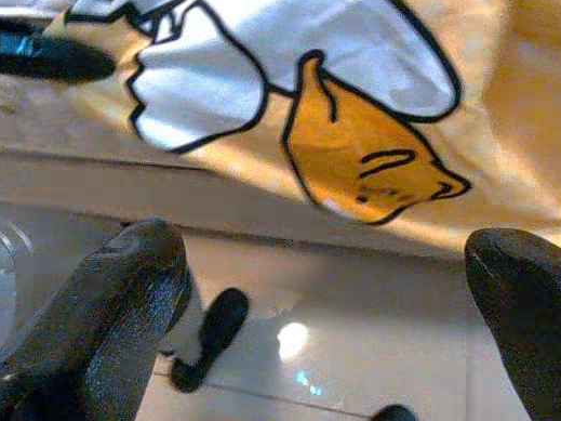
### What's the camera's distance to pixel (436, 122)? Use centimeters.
25.8 centimeters

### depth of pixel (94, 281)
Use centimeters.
7.2 centimeters

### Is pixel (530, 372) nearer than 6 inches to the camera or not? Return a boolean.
true

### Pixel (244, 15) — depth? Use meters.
0.251 meters

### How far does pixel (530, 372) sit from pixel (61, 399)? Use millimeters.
77 millimeters

